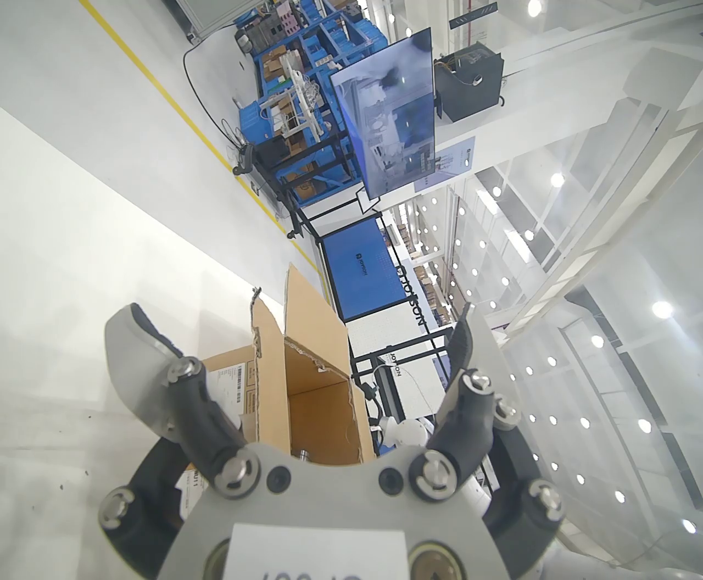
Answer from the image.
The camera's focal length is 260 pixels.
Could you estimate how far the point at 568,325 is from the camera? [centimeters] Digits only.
467.4
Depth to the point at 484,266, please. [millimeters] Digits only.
5646
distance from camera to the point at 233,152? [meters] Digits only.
2.378
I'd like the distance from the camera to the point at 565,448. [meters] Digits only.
4.967
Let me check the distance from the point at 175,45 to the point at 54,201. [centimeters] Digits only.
277.1
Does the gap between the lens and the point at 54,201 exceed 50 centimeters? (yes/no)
No.
